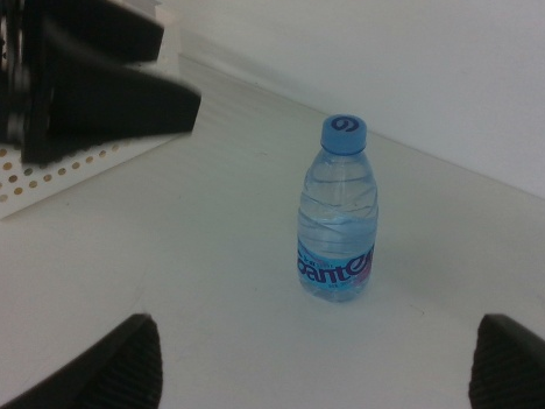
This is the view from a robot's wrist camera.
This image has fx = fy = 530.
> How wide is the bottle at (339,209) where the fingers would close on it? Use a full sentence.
From the image, the width of the bottle at (339,209) is estimated at 6cm.
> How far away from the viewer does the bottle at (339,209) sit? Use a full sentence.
From the viewpoint of this photo, the bottle at (339,209) is 37cm away.
